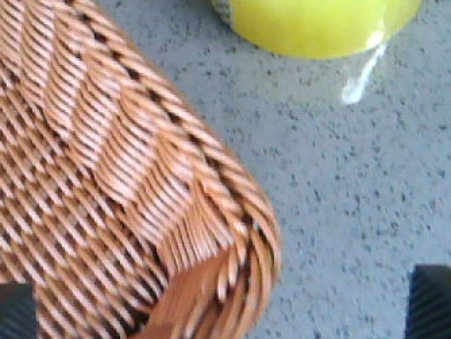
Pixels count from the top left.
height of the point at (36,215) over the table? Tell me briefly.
Relative to the table, the height of the point at (36,215) is 1.5 centimeters.

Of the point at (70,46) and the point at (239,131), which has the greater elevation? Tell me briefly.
Of the point at (70,46) and the point at (239,131), the point at (70,46) is higher.

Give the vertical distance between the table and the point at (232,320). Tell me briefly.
The point at (232,320) is 6.7 centimeters above the table.

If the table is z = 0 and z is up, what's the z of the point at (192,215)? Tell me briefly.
The point at (192,215) is 4.5 centimeters above the table.

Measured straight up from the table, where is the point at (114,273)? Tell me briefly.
Measured up from the table, the point at (114,273) is at 1.5 centimeters.

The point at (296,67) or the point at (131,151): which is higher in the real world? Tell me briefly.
Of the point at (296,67) and the point at (131,151), the point at (131,151) is higher.

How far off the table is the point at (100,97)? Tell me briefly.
The point at (100,97) is 5.1 centimeters above the table.

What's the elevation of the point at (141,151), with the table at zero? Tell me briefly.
Relative to the table, the height of the point at (141,151) is 4.5 centimeters.

